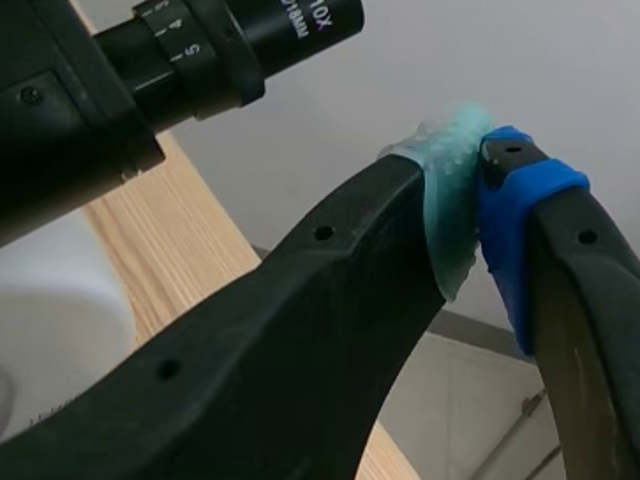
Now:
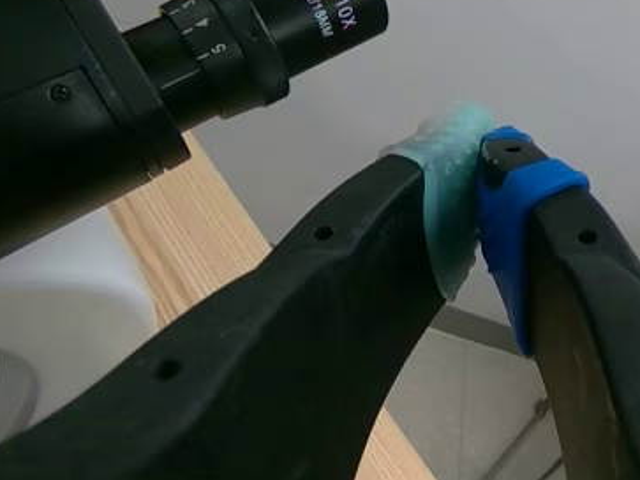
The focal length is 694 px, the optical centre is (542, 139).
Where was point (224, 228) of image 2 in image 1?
[205, 231]
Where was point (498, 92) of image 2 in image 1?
[481, 92]
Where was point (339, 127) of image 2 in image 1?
[321, 129]
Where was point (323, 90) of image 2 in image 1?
[305, 92]
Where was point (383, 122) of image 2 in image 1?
[366, 123]
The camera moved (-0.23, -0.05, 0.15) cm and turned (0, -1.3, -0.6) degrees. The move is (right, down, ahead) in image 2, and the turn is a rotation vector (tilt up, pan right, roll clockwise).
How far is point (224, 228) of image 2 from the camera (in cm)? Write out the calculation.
In image 1: (205, 231)
Lens distortion: small
Corrected for the turn = (205, 231) rotated by (0, 1.3, 0.6) degrees = (223, 227)
Shift in x = 223 − 224 = -1 px, too small to triangulate
Depth ≈ 54.3 cm
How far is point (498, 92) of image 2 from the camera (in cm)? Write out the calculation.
In image 1: (481, 92)
Lens distortion: small
Corrected for the turn = (481, 92) rotated by (0, 1.3, 0.6) degrees = (497, 92)
Shift in x = 497 − 498 = -1 px, too small to triangulate
Depth ≈ 118.2 cm
